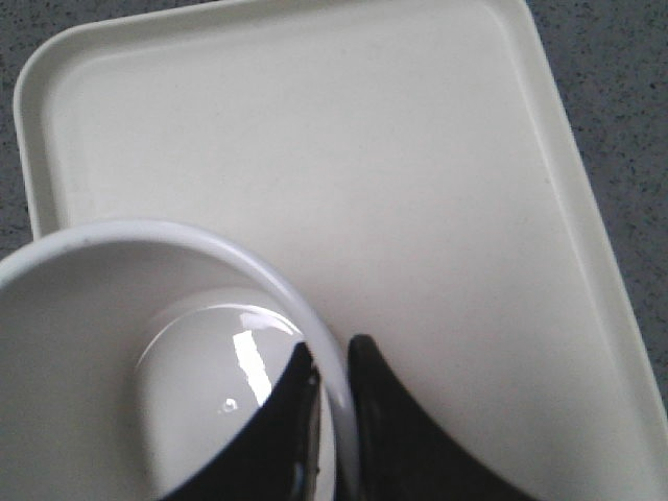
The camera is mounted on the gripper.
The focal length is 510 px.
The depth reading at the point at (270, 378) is 16.8 cm.
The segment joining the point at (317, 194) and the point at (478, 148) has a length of 7.3 cm.
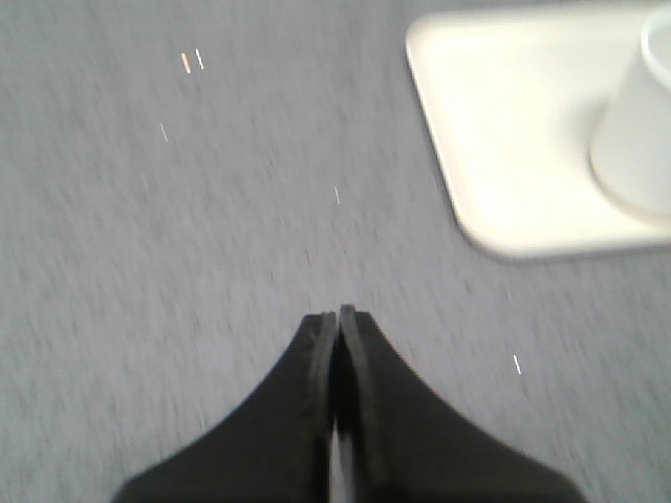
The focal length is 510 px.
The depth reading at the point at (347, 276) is 29.9 cm.
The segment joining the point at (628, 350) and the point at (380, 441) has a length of 25.6 cm.
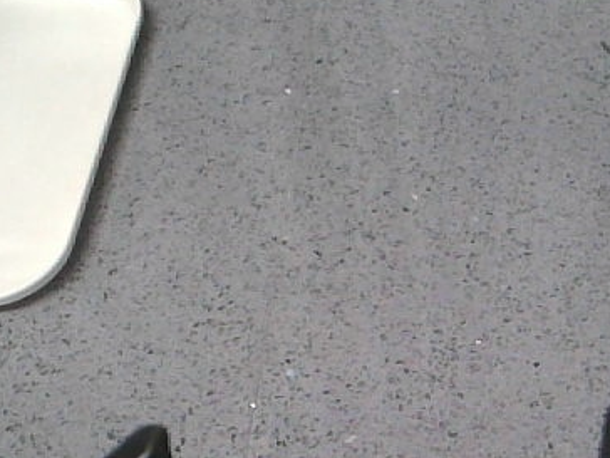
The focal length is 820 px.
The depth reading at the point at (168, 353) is 36.5 cm.
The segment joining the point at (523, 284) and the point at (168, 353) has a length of 16.2 cm.
